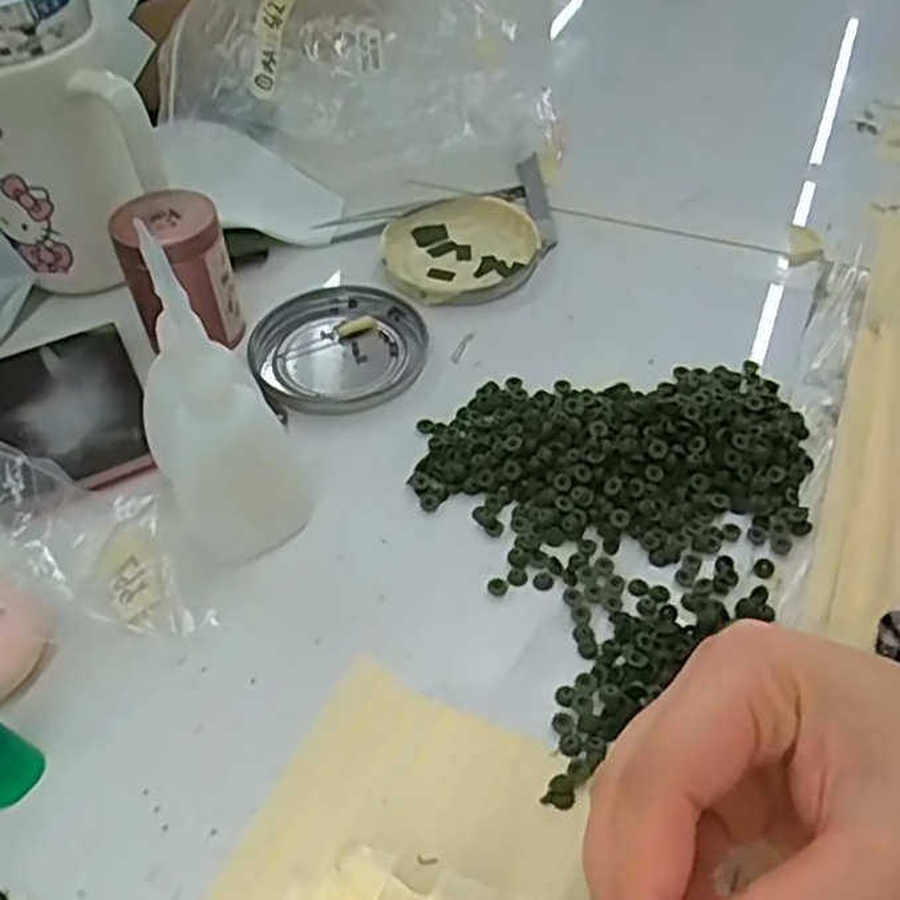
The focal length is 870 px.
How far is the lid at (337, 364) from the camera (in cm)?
39.9
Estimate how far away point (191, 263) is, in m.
0.366
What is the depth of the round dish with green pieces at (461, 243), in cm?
44.6
